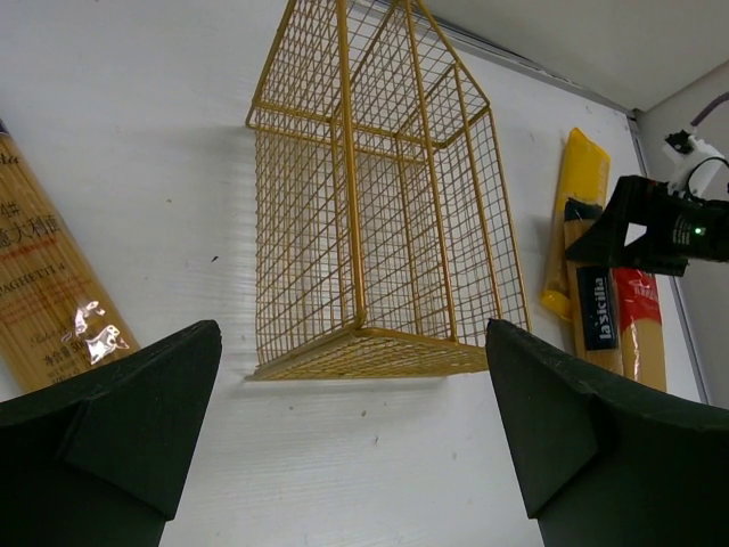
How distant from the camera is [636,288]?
24.15 inches

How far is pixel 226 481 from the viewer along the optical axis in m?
0.345

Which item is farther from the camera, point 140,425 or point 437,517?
point 437,517

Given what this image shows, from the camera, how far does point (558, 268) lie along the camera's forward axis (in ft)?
1.863

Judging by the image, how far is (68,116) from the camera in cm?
36.7

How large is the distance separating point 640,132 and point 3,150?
963 mm

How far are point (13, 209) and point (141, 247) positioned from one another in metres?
0.087

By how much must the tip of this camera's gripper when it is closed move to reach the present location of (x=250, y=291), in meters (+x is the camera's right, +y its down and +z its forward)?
(-0.099, -0.006, 0.247)

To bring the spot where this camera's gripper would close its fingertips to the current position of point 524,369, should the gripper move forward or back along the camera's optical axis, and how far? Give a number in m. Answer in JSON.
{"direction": "back", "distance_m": 0.035}

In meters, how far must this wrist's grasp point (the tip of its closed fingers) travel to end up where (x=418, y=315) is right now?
0.318

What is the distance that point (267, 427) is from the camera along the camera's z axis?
0.370 metres

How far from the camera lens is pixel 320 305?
41.1cm

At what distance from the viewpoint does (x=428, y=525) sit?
1.346 feet

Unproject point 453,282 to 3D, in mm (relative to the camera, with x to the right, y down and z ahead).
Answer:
(98, 2, 510)

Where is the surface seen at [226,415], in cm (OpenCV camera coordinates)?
(-11.4, 10.9, 35.8)

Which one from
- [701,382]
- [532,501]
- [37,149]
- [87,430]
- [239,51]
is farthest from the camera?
[701,382]

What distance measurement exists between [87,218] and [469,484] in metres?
0.422

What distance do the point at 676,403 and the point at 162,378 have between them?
4.33 inches

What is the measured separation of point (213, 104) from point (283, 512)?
0.375 metres

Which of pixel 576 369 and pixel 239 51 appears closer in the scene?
pixel 576 369

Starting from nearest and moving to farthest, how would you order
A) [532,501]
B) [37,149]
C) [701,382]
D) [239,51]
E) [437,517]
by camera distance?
[532,501] → [37,149] → [437,517] → [239,51] → [701,382]

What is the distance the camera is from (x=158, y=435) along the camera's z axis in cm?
10.8

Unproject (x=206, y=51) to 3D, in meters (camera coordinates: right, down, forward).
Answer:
(-0.162, -0.229, 0.444)

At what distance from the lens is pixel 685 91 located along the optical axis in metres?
0.786

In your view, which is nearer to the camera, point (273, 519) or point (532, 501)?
point (532, 501)

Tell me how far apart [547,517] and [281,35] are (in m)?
0.362

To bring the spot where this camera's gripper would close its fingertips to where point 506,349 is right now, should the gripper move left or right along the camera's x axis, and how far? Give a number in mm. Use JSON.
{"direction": "right", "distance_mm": 46}
